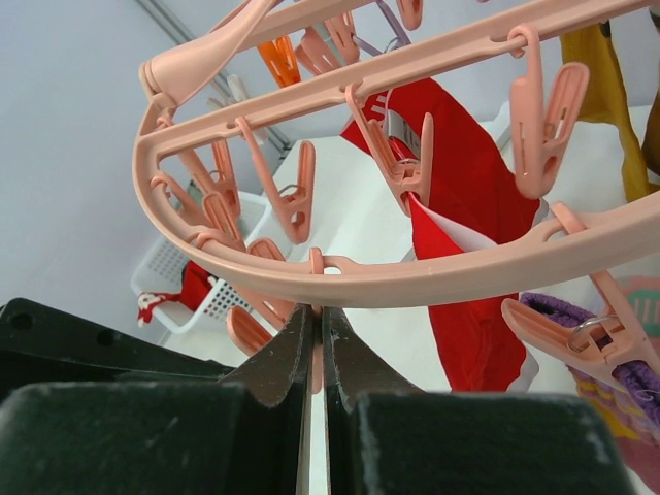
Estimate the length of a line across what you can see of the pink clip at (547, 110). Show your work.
Actual size ≈ 2.6 cm
Endpoints: (510, 112), (579, 109)
Size in the image = √((579 − 510)² + (112 − 109)²) = 69 px
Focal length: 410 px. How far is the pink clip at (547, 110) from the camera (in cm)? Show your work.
Distance from the camera = focal length × actual size / size in the image = 410 × 2.6 / 69 = 15.4 cm
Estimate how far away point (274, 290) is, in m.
0.132
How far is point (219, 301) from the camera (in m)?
0.637
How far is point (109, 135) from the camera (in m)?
0.798
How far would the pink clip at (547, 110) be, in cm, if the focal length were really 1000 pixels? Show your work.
Distance from the camera = focal length × actual size / size in the image = 1000 × 2.6 / 69 = 37.7 cm
